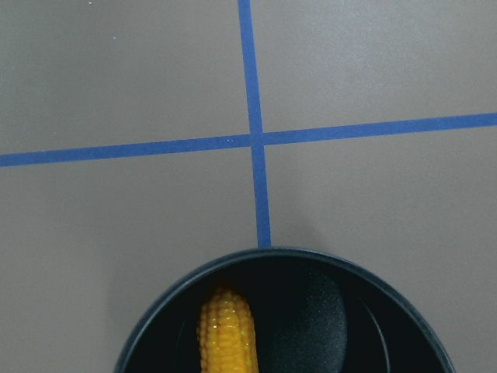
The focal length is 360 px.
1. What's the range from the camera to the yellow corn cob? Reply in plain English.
9.1 inches from the camera.
